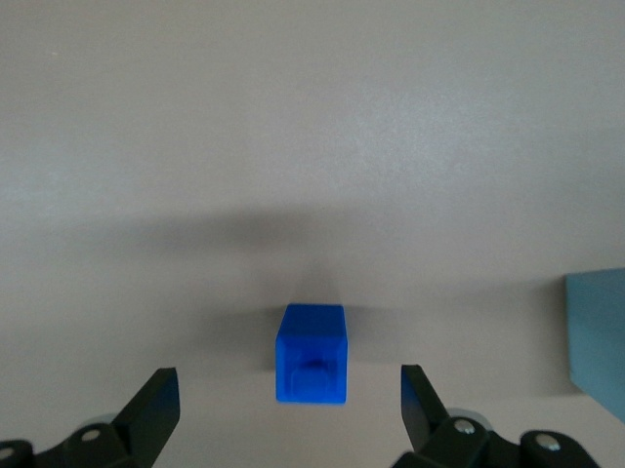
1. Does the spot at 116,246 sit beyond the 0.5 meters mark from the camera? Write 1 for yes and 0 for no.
0
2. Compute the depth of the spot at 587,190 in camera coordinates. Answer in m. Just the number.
0.284
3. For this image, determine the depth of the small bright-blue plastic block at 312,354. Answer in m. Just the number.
0.235
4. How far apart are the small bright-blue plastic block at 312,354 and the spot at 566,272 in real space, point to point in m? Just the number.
0.212
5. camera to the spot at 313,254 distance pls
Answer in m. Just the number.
0.297
